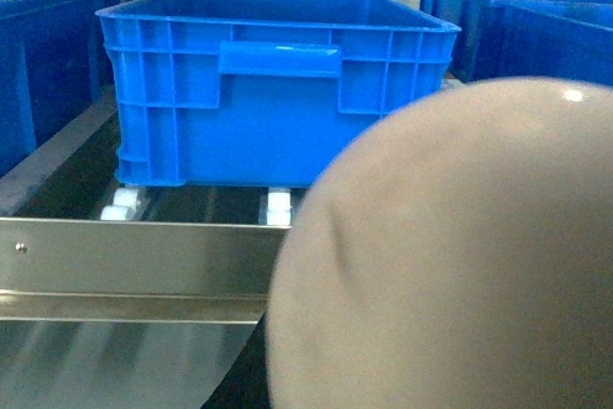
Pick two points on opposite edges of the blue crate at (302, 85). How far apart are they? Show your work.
True size ≈ 29.2 cm
Edge pixels: (116, 85), (439, 85)
Apparent size = 439 - 116 = 323 px
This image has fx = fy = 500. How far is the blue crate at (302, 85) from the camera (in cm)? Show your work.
Depth = focal length × true size / apparent size = 500 × 29.2 / 323 = 45.2 cm
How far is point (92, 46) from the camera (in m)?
0.645
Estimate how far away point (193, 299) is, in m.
0.422
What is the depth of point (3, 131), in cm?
45.9
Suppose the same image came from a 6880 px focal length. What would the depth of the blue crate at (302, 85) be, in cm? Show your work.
Depth = focal length × true size / apparent size = 6880 × 29.2 / 323 = 622.0 cm
